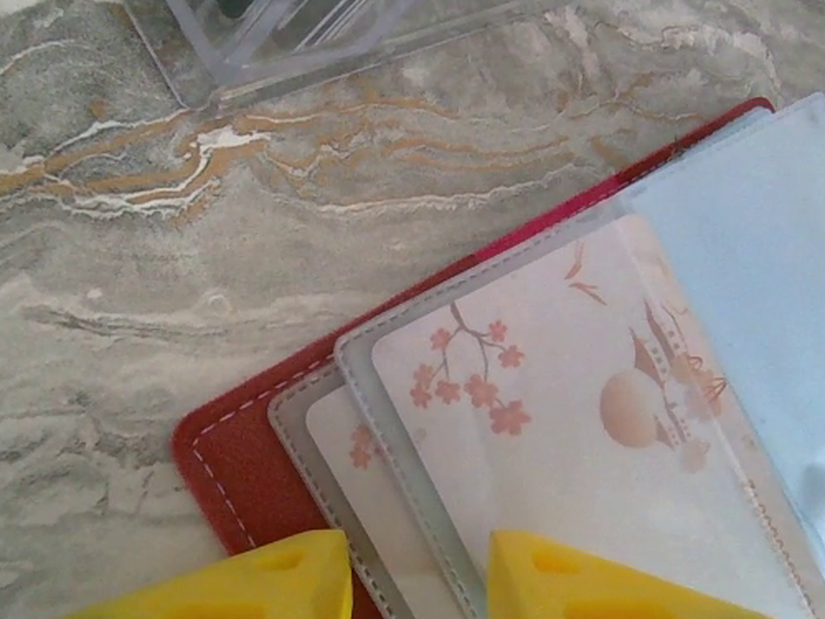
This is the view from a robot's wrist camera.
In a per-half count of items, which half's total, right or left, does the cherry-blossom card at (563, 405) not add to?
left
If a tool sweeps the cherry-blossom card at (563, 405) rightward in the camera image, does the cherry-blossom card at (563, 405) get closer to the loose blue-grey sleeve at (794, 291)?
yes
